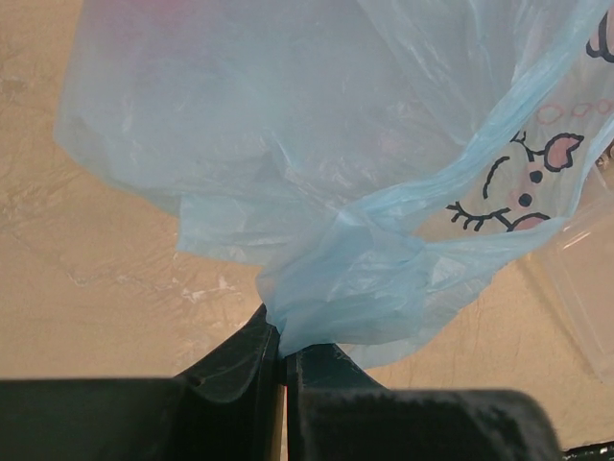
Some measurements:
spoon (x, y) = Not found.
